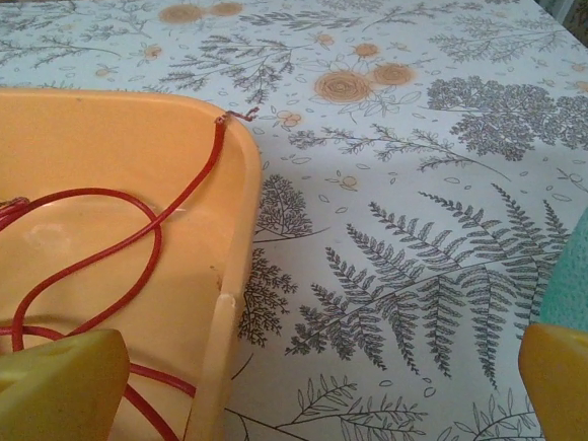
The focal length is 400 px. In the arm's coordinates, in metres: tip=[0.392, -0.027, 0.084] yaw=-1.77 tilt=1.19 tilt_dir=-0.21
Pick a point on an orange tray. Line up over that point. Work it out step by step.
Orange tray: pixel (139, 144)
Going straight down, the gripper lands at: (322, 423)
Gap right in the image ≈ -0.080 m
Gap up in the image ≈ 0.101 m
Image right, in the arm's axes = (cos(yaw), sin(yaw)) = (cos(-1.77), sin(-1.77)) = (-0.198, -0.980)
Image up, in the arm's axes = (-sin(yaw), cos(yaw)) = (0.980, -0.198)
Move = gap right · image right + gap up · image up = -0.080 · (-0.198, -0.980) + 0.101 · (0.980, -0.198) = (0.115, 0.058) m
Goal = tip + move = (0.392, -0.027) + (0.115, 0.058) = (0.507, 0.031) m
Length of the move = √(0.115² + 0.058²) = 0.129 m
Lined up before moving (within 0.02 m)? 0.129 ≥ 0.02, so no
